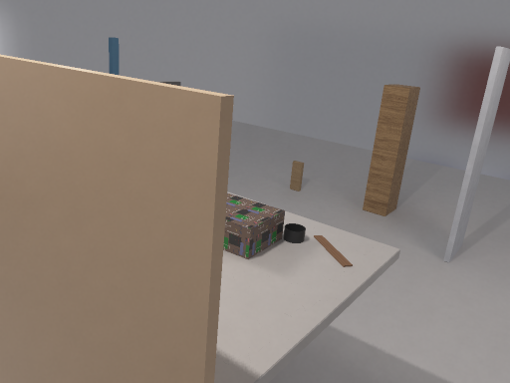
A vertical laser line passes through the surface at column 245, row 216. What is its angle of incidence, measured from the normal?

0°.

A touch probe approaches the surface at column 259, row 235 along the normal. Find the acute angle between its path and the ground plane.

0°.

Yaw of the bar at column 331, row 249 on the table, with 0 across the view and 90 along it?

73°.

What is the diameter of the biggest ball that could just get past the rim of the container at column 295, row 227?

55 millimetres.

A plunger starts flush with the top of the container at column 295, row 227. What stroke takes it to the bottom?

30 millimetres.

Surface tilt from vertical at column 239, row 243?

0°.

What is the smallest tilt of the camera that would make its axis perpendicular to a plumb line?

18°.

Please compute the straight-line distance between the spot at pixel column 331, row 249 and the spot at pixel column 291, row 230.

116 millimetres.

